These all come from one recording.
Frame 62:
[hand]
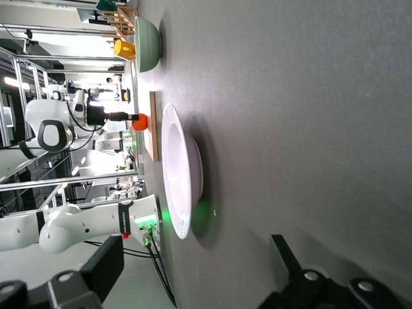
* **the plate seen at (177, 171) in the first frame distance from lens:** 0.47 m
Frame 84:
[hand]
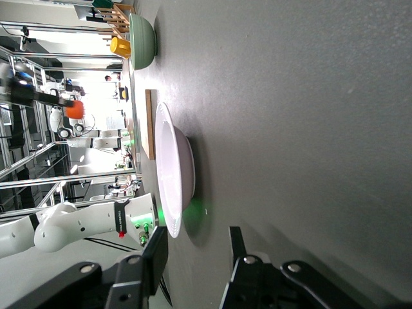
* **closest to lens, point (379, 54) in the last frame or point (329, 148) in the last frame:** Point (379, 54) in the last frame
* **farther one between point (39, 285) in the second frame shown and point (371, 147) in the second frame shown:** Point (39, 285) in the second frame shown
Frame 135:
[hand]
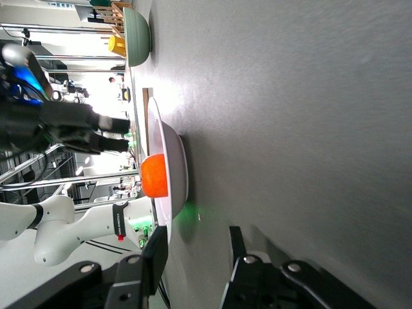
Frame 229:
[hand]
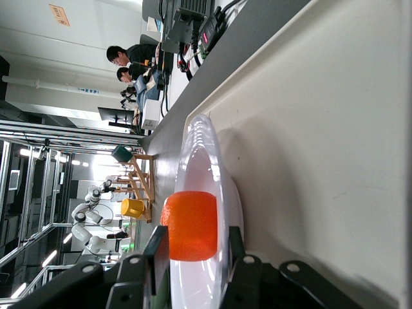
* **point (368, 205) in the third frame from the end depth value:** 0.11 m
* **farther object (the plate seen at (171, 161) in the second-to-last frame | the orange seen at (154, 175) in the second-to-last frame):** The orange
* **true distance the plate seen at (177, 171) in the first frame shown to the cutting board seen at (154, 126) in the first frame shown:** 0.41 m
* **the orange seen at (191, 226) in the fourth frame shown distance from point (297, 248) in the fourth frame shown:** 0.09 m
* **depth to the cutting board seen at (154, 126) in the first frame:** 0.84 m
